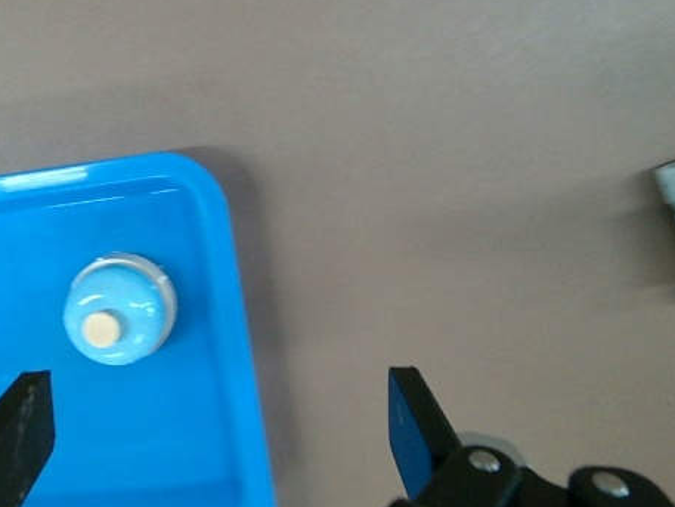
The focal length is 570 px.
1. To spot the shallow bright-blue plastic tray @ [204, 324] near the end of an edge-to-edge sweep of the photo, should the sweep begin at the right or left edge? Return JSON.
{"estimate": "right"}
2. Which direction of camera yaw, right or left, would bring the pale-blue domed bell closer to the middle of the image? Return JSON.
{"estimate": "left"}
3. Is it true that the pale-blue domed bell is anywhere but the left half of the image? Return JSON.
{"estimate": "no"}
